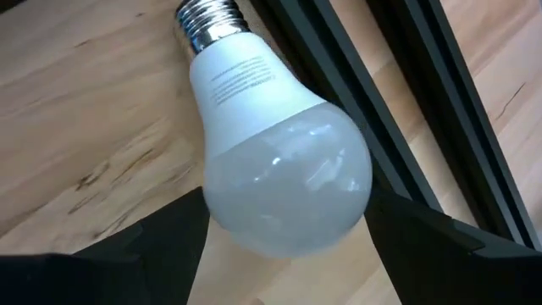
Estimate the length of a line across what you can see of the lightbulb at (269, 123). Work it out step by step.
Real size ~ 4.8 cm
Edge pixels: (204, 134), (343, 111)
Apparent size = sqrt((343 - 204)**2 + (134 - 111)**2) = 141 px
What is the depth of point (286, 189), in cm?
8.2
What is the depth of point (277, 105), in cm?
8.8
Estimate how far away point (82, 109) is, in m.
0.109
